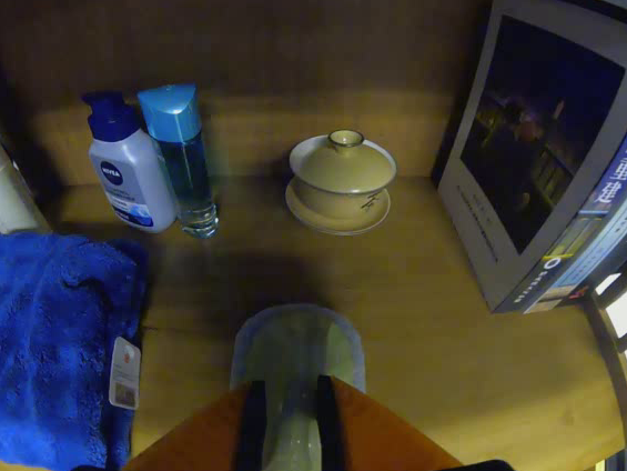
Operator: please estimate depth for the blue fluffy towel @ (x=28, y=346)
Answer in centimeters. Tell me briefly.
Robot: Depth: 15.0 centimeters.
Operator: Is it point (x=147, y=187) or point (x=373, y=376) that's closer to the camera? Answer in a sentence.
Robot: It looks like point (x=373, y=376) is nearer.
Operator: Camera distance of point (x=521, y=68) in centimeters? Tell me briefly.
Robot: Depth: 20.0 centimeters.
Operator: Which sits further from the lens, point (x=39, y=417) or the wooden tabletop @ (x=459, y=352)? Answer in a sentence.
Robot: The wooden tabletop @ (x=459, y=352) is further.
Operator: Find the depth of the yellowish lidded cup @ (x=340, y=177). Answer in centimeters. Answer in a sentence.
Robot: The yellowish lidded cup @ (x=340, y=177) sits about 26.1 centimeters away.
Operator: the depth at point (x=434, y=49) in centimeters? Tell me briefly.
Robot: 25.8 centimeters, roughly.
